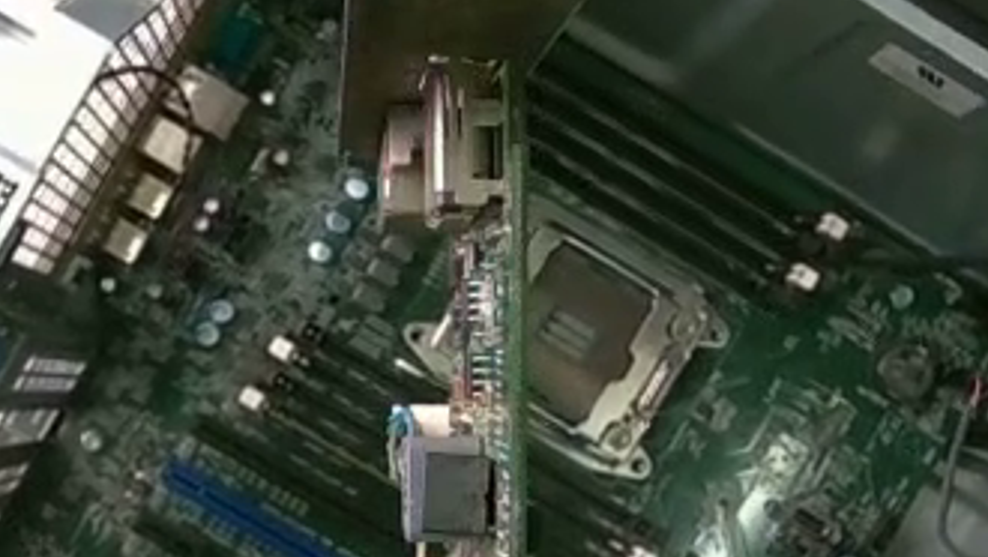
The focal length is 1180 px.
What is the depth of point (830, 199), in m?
0.425
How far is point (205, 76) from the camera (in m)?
0.393
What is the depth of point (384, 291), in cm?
42.7
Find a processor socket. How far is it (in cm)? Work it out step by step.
Position in the image: (615, 336)
Edges: (560, 433), (627, 270)
Size in pixels = √((627 - 560)² + (433 - 270)²) = 176 px
Real size ≈ 6.4 cm
Distance = focal length × real size / size in pixels = 1180 × 6.4 / 176 = 42.9 cm
